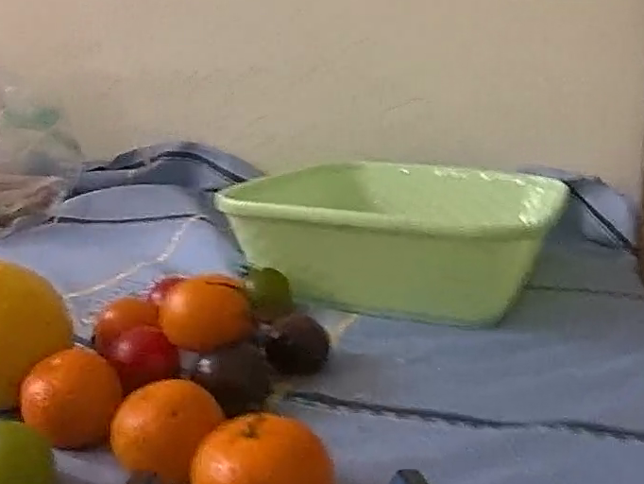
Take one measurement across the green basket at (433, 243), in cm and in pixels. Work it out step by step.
True size ≈ 15.4 cm
Edge pixels: (229, 222), (536, 254)
Size in the image = √((536 - 229)² + (254 - 222)²) = 309 px
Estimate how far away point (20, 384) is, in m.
0.264
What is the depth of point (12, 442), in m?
0.216
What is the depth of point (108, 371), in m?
0.256
